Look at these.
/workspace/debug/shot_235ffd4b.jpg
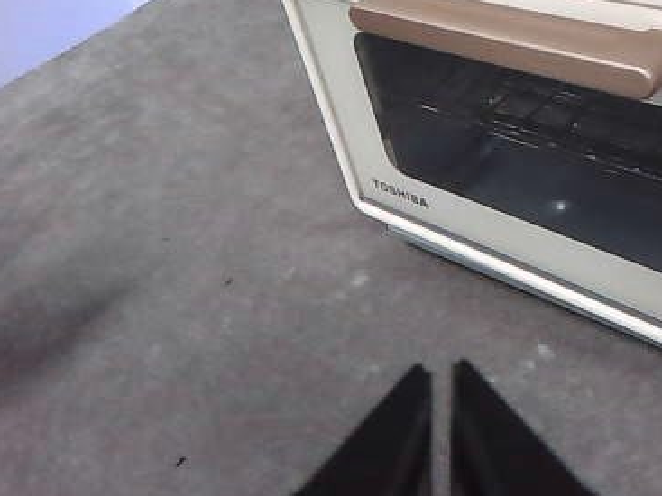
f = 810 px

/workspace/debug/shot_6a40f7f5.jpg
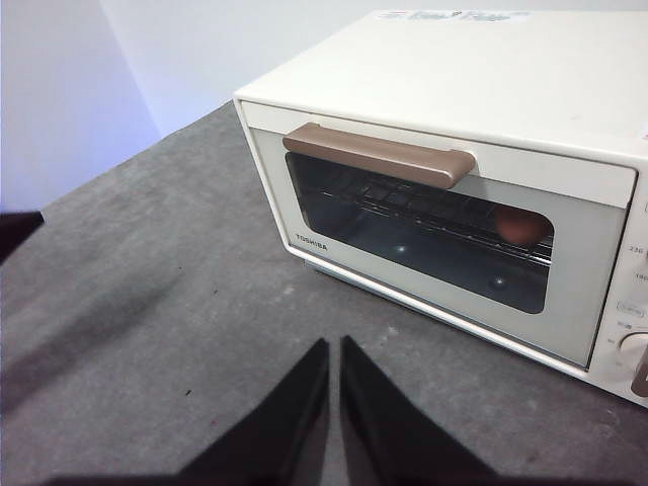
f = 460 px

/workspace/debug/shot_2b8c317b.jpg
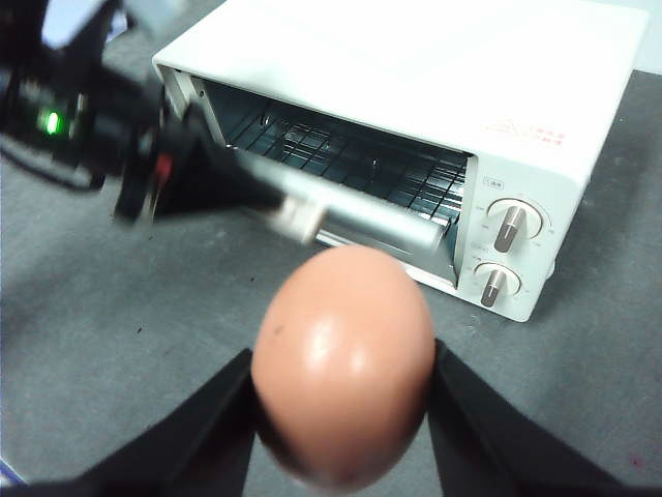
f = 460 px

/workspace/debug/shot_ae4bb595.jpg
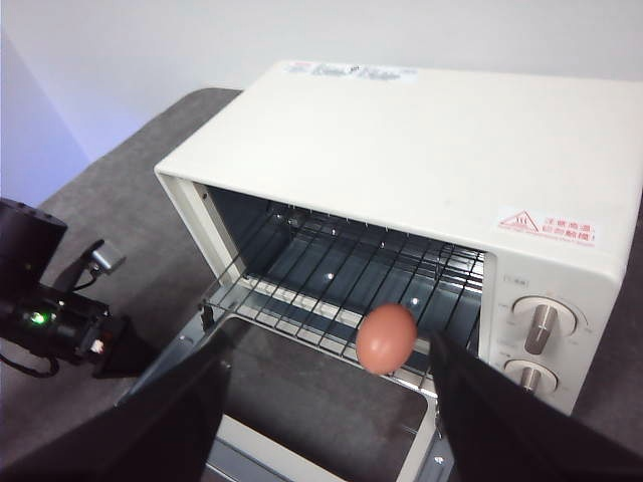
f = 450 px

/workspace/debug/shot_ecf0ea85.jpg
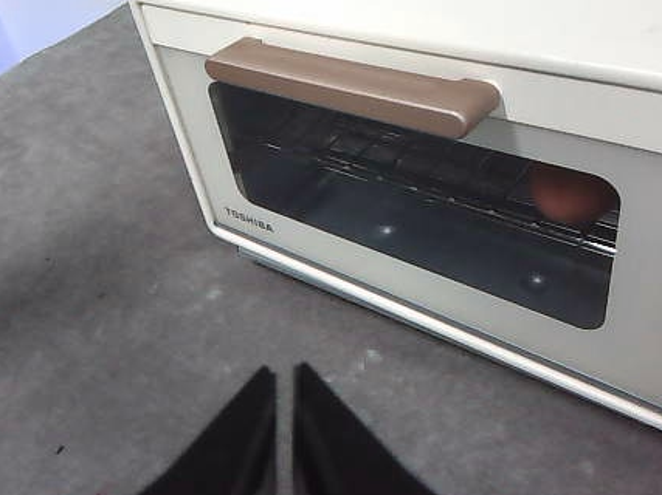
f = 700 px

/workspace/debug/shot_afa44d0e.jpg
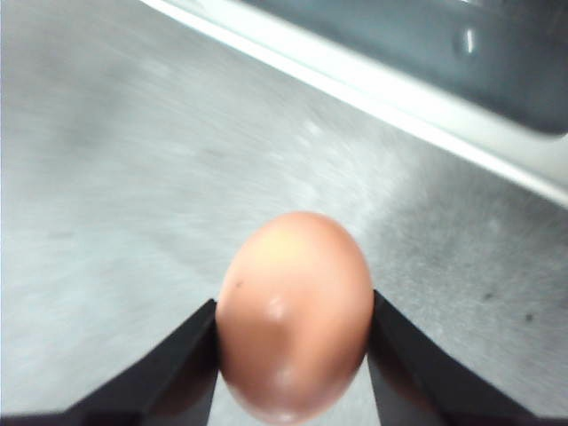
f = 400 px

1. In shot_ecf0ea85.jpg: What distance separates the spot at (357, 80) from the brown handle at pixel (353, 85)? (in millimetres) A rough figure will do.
5 millimetres.
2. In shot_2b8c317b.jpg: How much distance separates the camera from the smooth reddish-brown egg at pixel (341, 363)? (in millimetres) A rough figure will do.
94 millimetres.
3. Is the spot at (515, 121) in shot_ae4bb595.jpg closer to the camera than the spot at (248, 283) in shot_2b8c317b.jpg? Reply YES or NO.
YES.
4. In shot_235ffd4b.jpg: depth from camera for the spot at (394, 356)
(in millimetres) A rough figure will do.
432 millimetres.
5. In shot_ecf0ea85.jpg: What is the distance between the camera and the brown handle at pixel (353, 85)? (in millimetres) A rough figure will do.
280 millimetres.
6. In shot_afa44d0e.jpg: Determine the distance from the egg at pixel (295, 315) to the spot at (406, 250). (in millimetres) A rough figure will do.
158 millimetres.
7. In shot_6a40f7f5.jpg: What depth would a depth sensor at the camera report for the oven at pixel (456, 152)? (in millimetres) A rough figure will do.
268 millimetres.
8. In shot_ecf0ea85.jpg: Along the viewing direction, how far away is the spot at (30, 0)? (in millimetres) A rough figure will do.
1265 millimetres.
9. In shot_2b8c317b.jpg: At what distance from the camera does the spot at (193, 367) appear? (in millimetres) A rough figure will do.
444 millimetres.
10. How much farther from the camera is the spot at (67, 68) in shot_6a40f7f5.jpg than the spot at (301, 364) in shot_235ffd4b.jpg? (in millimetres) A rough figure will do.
786 millimetres.
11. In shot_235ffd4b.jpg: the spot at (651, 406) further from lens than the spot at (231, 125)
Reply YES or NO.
NO.
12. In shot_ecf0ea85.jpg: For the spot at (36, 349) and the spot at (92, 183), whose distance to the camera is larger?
The spot at (92, 183).
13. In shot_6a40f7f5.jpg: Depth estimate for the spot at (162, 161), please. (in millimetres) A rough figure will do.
777 millimetres.
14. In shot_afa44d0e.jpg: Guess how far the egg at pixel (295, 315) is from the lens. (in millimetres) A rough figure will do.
95 millimetres.
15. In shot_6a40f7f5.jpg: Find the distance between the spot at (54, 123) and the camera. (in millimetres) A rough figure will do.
1259 millimetres.
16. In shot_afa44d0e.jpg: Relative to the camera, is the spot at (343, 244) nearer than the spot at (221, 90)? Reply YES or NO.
YES.
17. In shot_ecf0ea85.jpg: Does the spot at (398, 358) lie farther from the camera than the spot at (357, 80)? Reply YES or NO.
YES.
